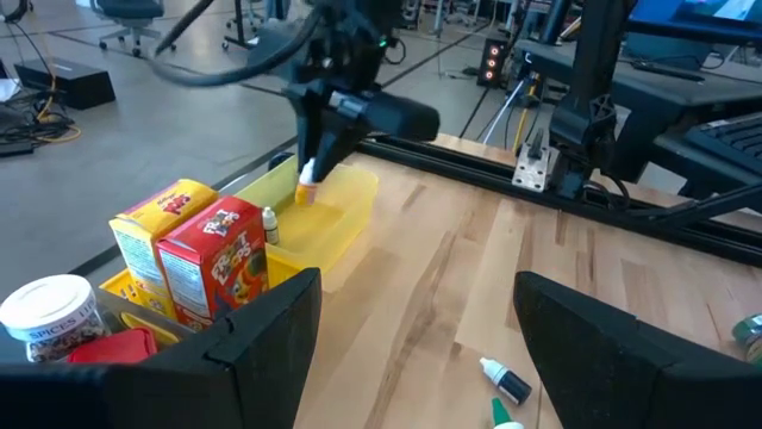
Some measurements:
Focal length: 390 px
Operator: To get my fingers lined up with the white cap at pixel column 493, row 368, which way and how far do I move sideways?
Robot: Right by 0.086 m.
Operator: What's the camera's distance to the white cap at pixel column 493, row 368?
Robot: Around 0.342 m.
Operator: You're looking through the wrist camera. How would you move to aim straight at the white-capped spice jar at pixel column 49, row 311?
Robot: Left by 0.210 m and down by 0.075 m.
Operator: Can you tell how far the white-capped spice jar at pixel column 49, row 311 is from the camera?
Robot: Around 0.228 m.
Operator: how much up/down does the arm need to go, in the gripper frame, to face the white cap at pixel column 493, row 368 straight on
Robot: Down by 0.188 m.
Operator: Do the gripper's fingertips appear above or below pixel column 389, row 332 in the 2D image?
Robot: Above.
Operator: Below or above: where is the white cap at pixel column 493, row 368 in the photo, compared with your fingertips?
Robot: Below.
